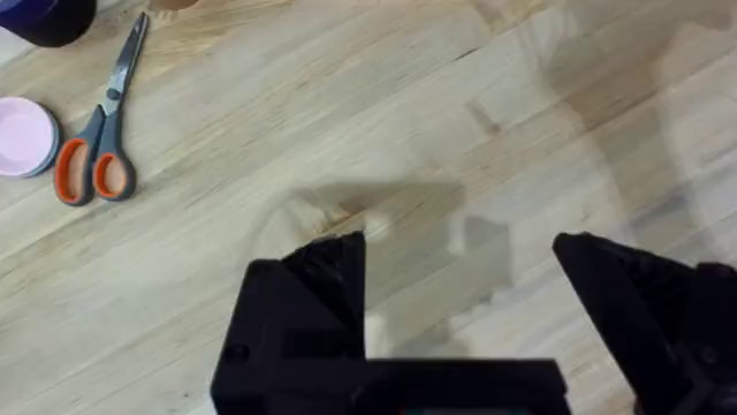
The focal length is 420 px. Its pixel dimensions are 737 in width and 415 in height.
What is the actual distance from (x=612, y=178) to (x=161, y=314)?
0.487 metres

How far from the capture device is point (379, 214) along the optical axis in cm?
43.6

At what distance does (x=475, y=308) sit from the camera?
1.419 ft

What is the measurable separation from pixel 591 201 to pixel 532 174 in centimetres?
6.7

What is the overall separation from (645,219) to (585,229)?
0.064 m

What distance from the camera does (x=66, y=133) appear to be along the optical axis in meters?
0.437

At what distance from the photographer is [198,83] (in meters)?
0.441

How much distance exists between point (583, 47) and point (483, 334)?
1.049 feet

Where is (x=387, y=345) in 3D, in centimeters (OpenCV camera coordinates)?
(2.3, 13.7, 43.0)

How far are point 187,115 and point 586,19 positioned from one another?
435mm

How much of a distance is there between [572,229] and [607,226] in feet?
0.119

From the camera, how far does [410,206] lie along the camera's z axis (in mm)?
436

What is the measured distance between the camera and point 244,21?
444 millimetres

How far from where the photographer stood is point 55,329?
1.407 feet

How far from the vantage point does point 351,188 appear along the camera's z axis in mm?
437

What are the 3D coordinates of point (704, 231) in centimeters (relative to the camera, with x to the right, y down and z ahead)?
(35.3, 2.0, 43.7)

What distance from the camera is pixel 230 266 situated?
1.419 ft

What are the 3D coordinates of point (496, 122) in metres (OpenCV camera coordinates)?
(0.138, -0.093, 0.440)
